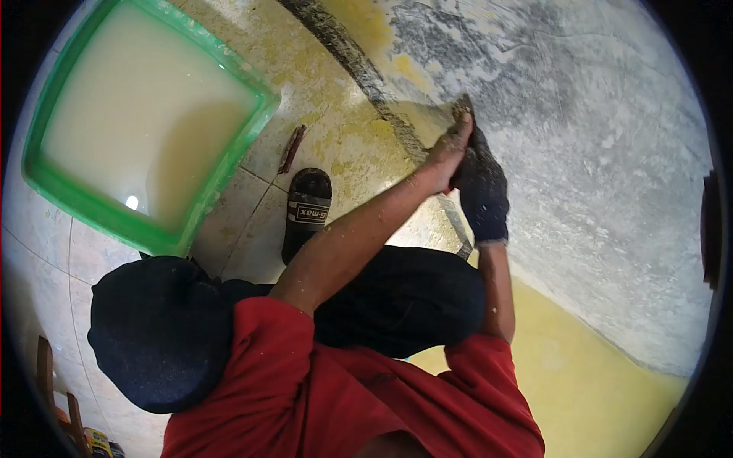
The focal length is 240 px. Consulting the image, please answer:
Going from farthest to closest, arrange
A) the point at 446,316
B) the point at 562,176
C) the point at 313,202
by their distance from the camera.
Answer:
the point at 313,202 > the point at 562,176 > the point at 446,316

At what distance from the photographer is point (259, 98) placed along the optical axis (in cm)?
29.5

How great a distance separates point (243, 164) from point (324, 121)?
19.5cm

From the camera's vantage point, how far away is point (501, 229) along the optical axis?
10.24 inches

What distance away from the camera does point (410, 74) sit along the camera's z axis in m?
0.33

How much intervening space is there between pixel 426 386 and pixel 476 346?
0.11m

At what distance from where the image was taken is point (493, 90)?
9.62 inches

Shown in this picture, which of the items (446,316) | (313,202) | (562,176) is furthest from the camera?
(313,202)

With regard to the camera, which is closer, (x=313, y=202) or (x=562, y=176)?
(x=562, y=176)

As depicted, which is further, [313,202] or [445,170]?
[313,202]

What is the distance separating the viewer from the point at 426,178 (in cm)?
29.9

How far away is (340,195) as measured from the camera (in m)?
0.60

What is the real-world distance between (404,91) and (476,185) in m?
0.26

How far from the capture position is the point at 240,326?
0.16 m

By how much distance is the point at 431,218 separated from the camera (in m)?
0.98

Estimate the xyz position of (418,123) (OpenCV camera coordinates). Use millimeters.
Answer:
(130, -242, 484)

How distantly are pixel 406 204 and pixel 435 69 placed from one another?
0.726 feet

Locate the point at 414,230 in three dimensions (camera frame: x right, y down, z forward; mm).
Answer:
(213, 5, 932)

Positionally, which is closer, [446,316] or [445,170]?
[446,316]

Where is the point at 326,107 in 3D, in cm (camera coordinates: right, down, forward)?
(-7.7, -26.2, 45.2)

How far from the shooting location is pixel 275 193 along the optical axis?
479 mm

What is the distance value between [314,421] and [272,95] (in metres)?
0.37

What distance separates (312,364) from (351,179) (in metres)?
0.48
